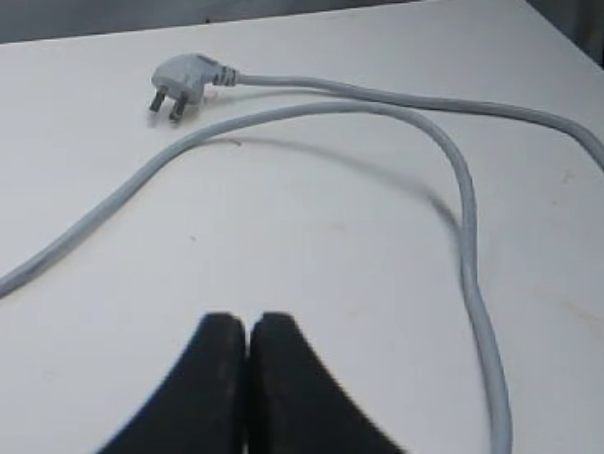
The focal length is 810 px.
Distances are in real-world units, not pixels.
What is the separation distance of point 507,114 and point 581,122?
0.045 m

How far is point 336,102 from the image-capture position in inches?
21.86

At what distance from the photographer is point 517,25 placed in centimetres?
65.5

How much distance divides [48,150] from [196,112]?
10.3cm

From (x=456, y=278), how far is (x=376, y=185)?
88mm

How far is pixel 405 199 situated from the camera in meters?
0.473

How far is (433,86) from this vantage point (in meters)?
0.579

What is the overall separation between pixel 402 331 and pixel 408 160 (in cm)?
14.5

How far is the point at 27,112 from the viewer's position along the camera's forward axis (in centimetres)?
55.3

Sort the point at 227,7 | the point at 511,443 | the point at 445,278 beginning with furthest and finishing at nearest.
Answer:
1. the point at 227,7
2. the point at 445,278
3. the point at 511,443

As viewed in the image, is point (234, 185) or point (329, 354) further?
point (234, 185)

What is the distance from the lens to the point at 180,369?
0.097m

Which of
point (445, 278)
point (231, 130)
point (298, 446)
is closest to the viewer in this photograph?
point (298, 446)

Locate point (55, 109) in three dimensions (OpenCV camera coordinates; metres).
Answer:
(-0.173, -0.082, 0.554)

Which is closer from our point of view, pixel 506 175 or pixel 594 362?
pixel 594 362

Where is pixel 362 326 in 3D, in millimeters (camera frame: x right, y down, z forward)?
(29, 47, 394)

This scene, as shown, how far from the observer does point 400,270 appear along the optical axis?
0.425 meters

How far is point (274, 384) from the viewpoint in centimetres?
9.4

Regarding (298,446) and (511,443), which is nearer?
(298,446)

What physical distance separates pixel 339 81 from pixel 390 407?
287 millimetres

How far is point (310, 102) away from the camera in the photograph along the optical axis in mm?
560

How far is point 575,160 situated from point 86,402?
321 mm

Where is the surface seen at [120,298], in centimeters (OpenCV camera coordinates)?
(-9.1, 3.6, 40.7)
